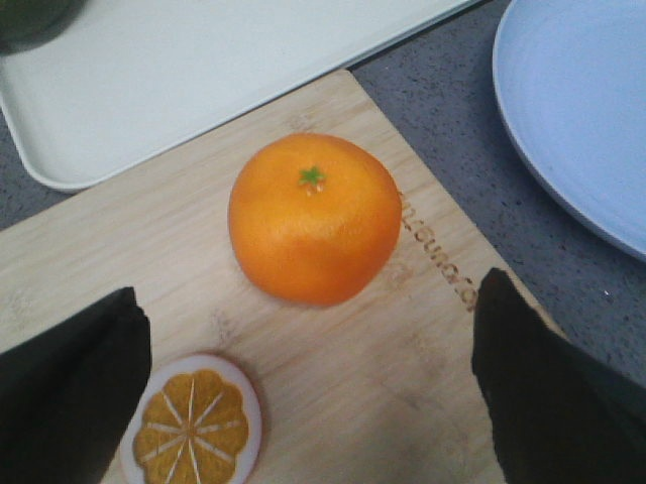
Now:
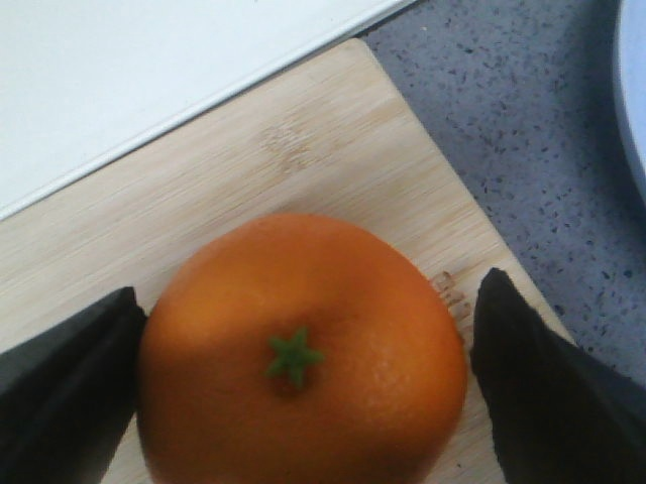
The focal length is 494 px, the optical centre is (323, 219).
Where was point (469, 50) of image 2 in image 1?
[415, 80]
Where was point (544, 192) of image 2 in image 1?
[463, 157]
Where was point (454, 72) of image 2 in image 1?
[405, 91]
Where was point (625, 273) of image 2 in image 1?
[516, 203]
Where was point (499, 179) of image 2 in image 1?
[435, 151]
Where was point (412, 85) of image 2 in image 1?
[380, 99]
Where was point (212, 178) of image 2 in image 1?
[257, 143]
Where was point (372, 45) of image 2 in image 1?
[354, 75]
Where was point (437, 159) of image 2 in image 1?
[395, 133]
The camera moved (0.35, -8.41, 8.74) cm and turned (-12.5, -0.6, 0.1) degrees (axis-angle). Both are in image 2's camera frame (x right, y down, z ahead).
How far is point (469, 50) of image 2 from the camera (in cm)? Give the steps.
Same point in image 1: (415, 80)
Lens distortion: small
Corrected for the turn = (415, 80) rotated by (12.5, 0.6, -0.1) degrees = (429, -47)
Shift in y = -47 − 50 = -97 px
Pixels from centre = -47 − 219 = -266 px
Depth = (focal length × move down − pixels from centre × move ahead) ÷ shift = (494 × (-8.41) − (-266) × 8.74) ÷ (-97) = (-4154.54 − (-2324.84)) ÷ (-97) = -1829.7 ÷ (-97) = 18.9 cm
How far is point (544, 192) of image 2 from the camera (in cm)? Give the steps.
Same point in image 1: (463, 157)
Lens distortion: small
Corrected for the turn = (463, 157) rotated by (12.5, 0.6, -0.1) degrees = (476, 42)
Shift in y = 42 − 192 = -150 px
Pixels from centre = 42 − 219 = -177 px
Depth = (focal length × move down − pixels from centre × move ahead) ÷ shift = (494 × (-8.41) − (-177) × 8.74) ÷ (-150) = (-4154.54 − (-1546.98)) ÷ (-150) = -2607.56 ÷ (-150) = 17.4 cm
